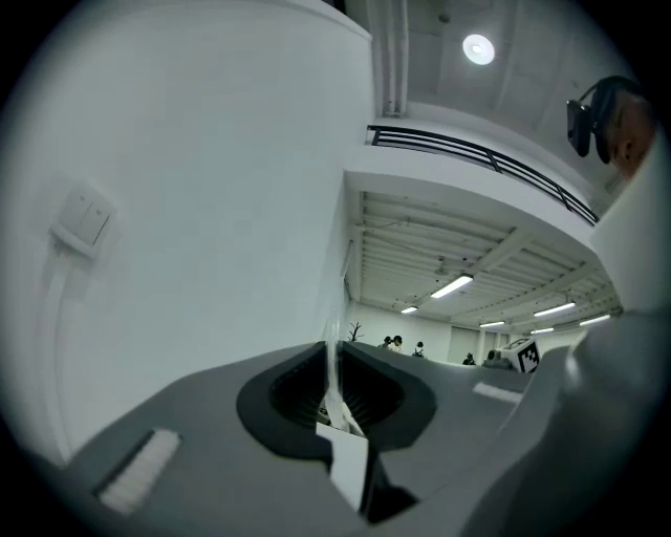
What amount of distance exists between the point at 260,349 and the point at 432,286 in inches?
144.02

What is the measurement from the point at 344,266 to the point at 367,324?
4284 millimetres

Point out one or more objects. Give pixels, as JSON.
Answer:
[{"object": "wall switch", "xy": [84, 220]}]

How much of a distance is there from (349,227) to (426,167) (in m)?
1.06

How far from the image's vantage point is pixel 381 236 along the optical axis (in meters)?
2.25

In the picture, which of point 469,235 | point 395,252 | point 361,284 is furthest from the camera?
point 361,284

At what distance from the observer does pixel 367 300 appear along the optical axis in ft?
19.06

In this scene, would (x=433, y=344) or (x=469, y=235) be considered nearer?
(x=469, y=235)

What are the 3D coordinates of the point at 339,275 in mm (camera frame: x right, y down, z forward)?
(77, 97, 1949)

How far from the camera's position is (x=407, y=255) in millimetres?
2442

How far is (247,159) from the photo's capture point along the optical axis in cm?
36.0

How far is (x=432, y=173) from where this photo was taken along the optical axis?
1016mm

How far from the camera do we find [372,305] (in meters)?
5.88

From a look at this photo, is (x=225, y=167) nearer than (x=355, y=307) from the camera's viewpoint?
Yes

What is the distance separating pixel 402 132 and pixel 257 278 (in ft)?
7.84

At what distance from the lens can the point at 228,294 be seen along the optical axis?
1.353 feet

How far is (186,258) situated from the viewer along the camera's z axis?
275 mm

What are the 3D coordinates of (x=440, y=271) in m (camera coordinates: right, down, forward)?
(1.445, 0.049, 1.878)
